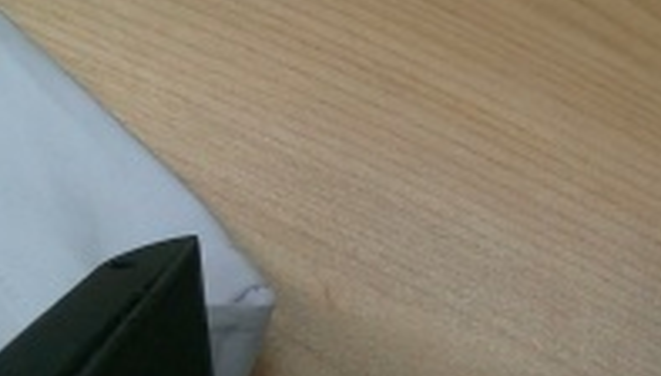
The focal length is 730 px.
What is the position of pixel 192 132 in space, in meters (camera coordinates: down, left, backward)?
(-0.010, 0.025, -0.139)

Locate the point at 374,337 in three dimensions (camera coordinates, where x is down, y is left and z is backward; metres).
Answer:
(0.025, -0.007, -0.120)

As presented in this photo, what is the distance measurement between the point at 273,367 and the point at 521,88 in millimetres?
74

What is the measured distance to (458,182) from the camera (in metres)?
0.134

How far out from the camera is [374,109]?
0.142 m

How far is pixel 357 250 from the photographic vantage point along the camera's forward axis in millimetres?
127

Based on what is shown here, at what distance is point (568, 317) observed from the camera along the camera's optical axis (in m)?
0.121

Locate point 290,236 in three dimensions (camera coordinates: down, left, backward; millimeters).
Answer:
(9, 7, -129)

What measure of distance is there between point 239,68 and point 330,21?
0.071 feet

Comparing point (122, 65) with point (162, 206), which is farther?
point (122, 65)

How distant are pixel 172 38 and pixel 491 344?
8.5cm

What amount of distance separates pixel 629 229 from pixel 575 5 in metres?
0.055

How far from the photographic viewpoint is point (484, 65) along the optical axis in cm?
14.8

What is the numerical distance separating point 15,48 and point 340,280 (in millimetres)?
73

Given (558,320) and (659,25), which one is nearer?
(558,320)

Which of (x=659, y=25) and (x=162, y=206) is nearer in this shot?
(x=162, y=206)

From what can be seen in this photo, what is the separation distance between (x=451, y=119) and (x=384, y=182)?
2.0 cm

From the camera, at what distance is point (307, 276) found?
0.125m

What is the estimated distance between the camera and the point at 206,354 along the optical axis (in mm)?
92

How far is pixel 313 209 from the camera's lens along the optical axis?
13.1 cm

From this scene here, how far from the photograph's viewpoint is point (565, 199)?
0.133 metres
